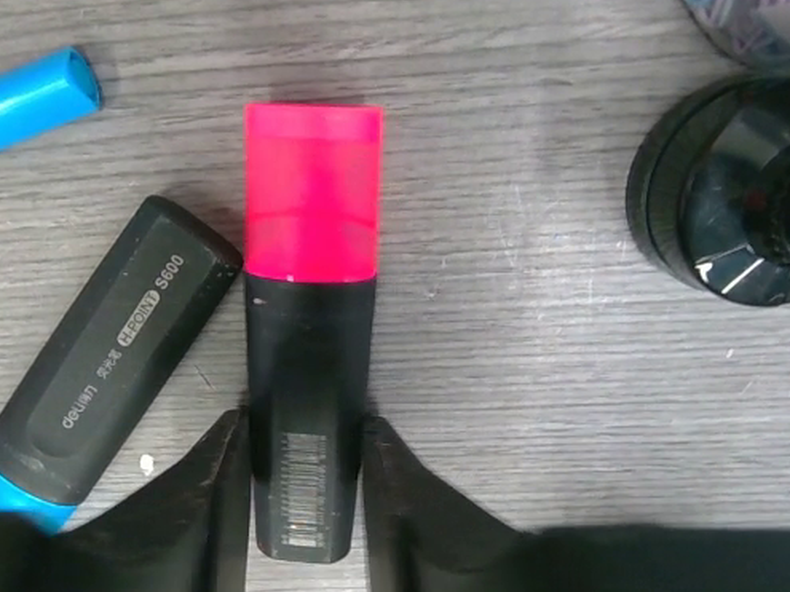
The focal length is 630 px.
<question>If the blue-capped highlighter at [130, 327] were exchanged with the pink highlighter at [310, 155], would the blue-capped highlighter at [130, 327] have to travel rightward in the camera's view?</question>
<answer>yes</answer>
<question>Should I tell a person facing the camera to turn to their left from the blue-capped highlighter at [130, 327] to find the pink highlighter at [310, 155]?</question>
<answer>yes</answer>
